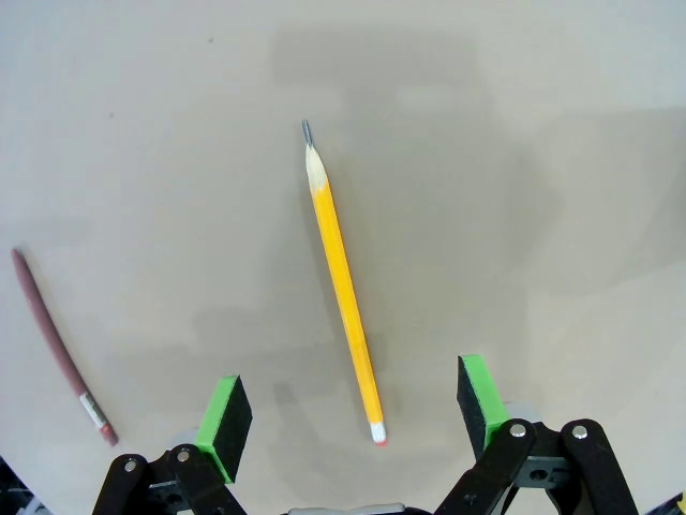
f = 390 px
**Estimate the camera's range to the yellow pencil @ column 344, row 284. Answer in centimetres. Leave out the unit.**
16.2

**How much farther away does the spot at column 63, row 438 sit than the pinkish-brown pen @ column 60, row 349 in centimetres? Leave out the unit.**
3.8

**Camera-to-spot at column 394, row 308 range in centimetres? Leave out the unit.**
17.2

